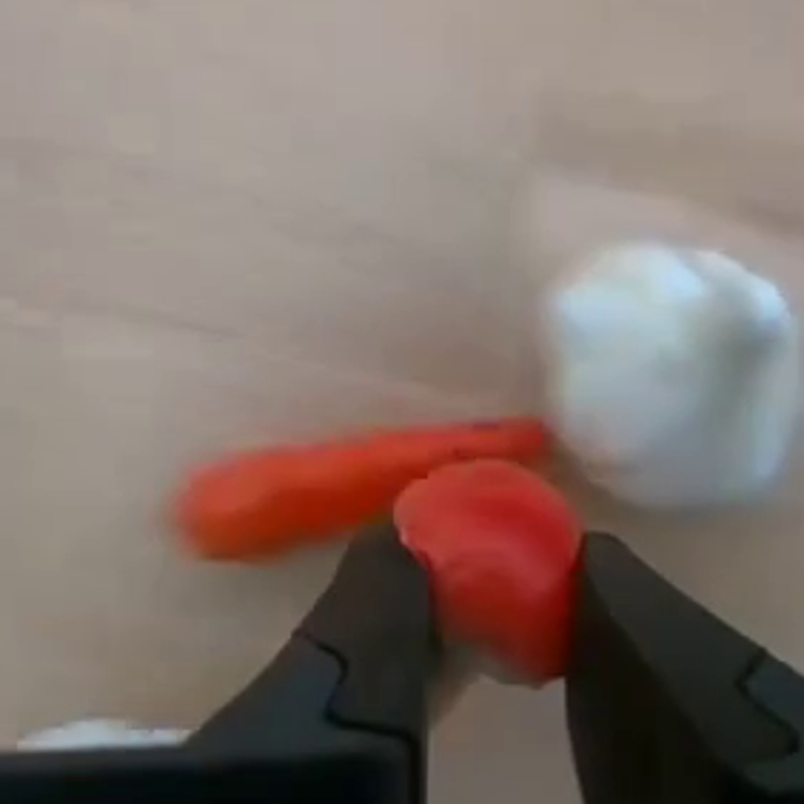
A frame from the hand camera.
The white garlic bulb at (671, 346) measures 3.2 centimetres across.
